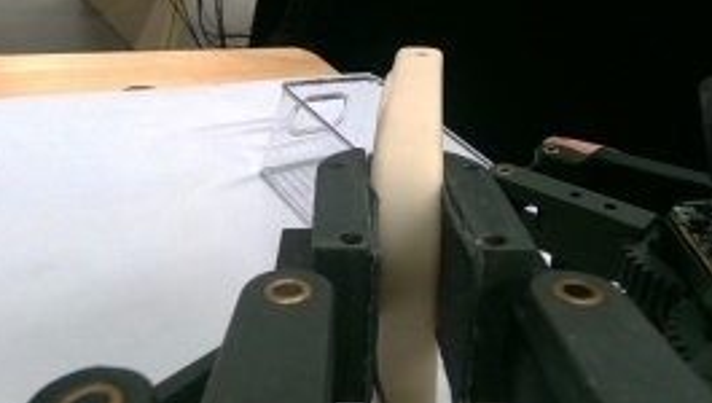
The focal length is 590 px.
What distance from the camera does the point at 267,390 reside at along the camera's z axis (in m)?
0.055

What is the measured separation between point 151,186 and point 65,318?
0.116 meters

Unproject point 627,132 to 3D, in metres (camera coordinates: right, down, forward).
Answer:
(0.495, -0.126, 1.071)

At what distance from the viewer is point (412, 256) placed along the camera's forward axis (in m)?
0.094

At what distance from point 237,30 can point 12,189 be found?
1635 mm

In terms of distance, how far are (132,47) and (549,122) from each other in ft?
4.236

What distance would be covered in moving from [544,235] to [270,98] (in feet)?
1.268

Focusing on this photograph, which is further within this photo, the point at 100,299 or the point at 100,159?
the point at 100,159

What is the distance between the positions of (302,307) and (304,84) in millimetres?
345

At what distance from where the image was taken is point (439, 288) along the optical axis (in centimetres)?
9.5

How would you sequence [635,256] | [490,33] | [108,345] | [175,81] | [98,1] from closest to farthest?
[635,256]
[108,345]
[175,81]
[490,33]
[98,1]

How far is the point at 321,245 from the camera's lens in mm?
78

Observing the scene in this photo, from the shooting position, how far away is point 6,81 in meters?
0.436

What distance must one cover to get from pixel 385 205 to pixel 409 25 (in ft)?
4.295

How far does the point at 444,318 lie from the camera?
0.303 feet

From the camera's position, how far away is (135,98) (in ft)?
1.457

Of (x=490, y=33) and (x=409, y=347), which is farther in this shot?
(x=490, y=33)

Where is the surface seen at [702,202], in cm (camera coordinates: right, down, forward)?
(9.3, 0.0, 15.9)

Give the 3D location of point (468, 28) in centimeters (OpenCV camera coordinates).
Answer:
(24.0, -37.1, 123.2)

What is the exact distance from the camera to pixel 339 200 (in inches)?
3.56

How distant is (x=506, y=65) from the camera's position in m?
1.195

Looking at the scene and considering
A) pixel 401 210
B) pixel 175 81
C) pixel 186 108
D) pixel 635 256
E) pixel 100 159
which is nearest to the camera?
pixel 401 210

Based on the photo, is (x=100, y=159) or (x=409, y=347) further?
(x=100, y=159)
